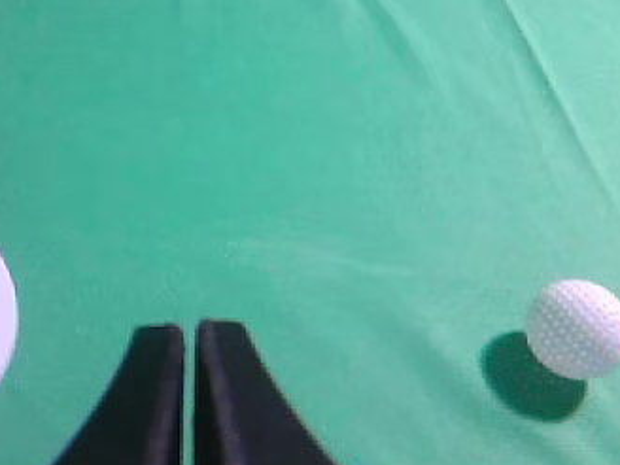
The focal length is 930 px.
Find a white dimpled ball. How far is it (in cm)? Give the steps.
Position in the image: (581, 327)
Edge pixels: (543, 364), (612, 296)
Apparent size = √((612 − 543)² + (364 − 296)²) = 97 px
Real size ≈ 3.8 cm
Depth = focal length × real size ÷ apparent size = 930 × 3.8 ÷ 97 = 36.4 cm
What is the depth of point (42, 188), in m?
0.406
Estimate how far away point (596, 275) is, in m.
0.442
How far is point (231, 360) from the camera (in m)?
0.104
